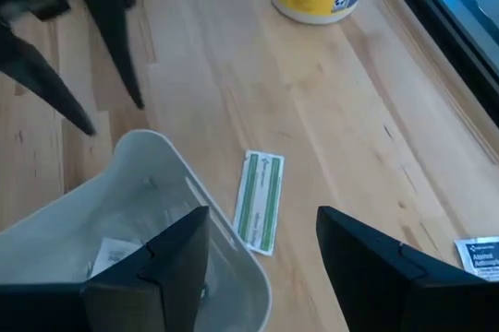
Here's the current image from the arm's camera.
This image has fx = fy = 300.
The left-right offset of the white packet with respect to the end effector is 19.1 centimeters to the right.
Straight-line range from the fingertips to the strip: 14.8 centimeters.
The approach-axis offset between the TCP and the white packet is 10.2 centimeters.
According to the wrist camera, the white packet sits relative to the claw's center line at 9.6 centimeters down.
